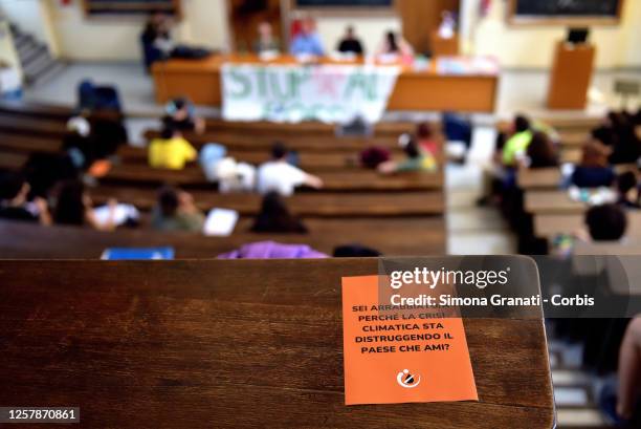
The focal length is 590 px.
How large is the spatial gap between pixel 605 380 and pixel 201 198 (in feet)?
10.0

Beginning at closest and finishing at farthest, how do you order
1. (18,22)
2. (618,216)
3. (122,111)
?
(618,216) → (122,111) → (18,22)

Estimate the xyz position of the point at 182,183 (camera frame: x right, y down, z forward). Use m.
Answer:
(-1.19, -0.27, 5.06)

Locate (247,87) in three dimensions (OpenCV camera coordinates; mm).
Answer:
(-954, -1661, 7672)

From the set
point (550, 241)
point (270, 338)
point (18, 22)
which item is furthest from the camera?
point (18, 22)

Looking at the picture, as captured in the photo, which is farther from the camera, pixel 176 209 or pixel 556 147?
pixel 556 147

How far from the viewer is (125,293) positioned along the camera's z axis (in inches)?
38.2

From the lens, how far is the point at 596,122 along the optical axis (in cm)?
668

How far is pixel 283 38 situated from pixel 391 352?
29.9 feet

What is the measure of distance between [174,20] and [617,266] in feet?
30.9

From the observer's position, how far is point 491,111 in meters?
7.54

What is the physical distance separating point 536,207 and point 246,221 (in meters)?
2.25

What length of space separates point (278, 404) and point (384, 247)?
9.12 ft

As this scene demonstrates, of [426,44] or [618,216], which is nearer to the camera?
[618,216]

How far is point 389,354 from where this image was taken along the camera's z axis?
34.7 inches

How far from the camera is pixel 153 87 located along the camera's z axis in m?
9.05

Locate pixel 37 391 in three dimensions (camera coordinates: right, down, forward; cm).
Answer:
(-41, 26, 85)

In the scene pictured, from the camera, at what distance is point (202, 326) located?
912 millimetres

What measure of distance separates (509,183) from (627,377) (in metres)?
3.10

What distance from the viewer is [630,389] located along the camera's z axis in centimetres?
251

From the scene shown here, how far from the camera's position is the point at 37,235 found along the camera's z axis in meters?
3.17

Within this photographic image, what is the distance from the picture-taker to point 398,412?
0.81m

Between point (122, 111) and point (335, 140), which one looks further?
point (122, 111)
